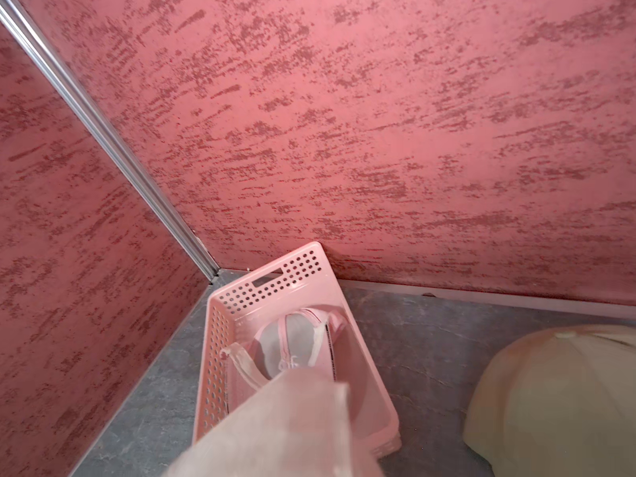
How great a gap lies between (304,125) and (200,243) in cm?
50.8

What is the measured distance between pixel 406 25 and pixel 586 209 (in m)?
0.279

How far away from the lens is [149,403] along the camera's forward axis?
19.93 inches

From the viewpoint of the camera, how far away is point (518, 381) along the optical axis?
27.1cm

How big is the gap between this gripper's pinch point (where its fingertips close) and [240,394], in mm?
356

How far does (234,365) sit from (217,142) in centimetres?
35.3

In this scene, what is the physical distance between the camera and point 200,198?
1.969 ft

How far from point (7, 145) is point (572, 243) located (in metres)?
0.885

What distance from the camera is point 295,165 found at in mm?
435

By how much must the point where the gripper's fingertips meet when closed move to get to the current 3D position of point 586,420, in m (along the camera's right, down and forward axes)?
(0.223, 0.089, 0.142)

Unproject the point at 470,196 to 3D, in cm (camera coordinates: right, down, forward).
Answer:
(19.7, -5.2, 36.7)

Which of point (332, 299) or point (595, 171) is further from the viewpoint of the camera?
point (332, 299)

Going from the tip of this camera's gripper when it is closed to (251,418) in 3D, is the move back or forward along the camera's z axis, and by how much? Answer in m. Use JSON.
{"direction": "back", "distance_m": 0.018}

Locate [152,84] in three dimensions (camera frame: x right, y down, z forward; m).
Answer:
(-0.283, -0.245, 0.431)

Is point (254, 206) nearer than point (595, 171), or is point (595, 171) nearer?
point (595, 171)

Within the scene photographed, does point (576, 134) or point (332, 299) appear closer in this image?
point (576, 134)

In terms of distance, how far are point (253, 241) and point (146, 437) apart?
0.396m

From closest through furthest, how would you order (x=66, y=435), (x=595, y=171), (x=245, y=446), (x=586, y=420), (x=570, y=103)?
(x=245, y=446), (x=586, y=420), (x=570, y=103), (x=595, y=171), (x=66, y=435)

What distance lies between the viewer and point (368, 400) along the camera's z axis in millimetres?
379

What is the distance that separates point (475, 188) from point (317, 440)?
1.209 ft

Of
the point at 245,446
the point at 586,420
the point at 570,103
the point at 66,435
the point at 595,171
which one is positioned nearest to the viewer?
the point at 245,446

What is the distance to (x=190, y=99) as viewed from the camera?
0.423 metres

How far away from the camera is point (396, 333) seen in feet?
1.453

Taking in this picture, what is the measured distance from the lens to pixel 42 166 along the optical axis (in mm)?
468

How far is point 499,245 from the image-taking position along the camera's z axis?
0.400 metres

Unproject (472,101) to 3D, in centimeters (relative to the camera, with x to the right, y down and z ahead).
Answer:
(16.2, -13.5, 29.4)

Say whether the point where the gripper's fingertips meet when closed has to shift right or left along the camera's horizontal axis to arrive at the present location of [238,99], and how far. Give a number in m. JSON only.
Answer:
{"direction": "left", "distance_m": 0.114}
